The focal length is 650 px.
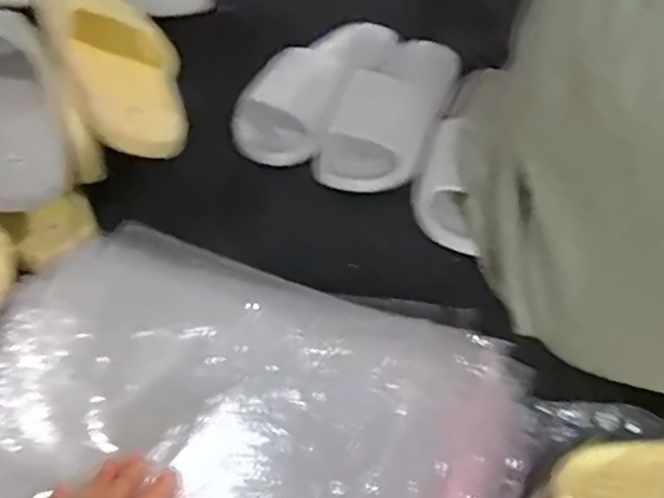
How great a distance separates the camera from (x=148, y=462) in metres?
0.50

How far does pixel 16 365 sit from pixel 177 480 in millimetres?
147

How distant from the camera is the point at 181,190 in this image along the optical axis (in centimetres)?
69.4

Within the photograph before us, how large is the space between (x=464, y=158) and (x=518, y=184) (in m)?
0.12

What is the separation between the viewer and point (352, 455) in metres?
0.45

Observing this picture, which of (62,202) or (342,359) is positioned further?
(62,202)

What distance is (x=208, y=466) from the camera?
0.48 m

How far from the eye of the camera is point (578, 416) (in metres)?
0.47

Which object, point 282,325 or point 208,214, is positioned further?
point 208,214

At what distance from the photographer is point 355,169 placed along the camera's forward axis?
74.0 cm

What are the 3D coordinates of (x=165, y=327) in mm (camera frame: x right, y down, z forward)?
(-130, 67, 548)

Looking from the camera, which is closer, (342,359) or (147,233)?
(342,359)

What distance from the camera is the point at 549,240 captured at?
0.50 meters

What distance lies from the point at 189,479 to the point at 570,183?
0.36m

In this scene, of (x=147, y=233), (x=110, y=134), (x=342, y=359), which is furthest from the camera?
(x=110, y=134)

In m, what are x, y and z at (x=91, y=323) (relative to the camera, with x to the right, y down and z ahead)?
(-0.184, 0.063, 0.545)

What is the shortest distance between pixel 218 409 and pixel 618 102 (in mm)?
363

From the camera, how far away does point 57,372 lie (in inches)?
20.79

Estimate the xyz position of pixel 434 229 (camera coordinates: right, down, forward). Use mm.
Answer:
(106, -18, 662)

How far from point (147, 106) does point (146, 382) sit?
30.0 centimetres

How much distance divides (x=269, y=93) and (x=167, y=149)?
0.460 ft

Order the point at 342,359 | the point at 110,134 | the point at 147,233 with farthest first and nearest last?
the point at 110,134, the point at 147,233, the point at 342,359

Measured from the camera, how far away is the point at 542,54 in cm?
51.0
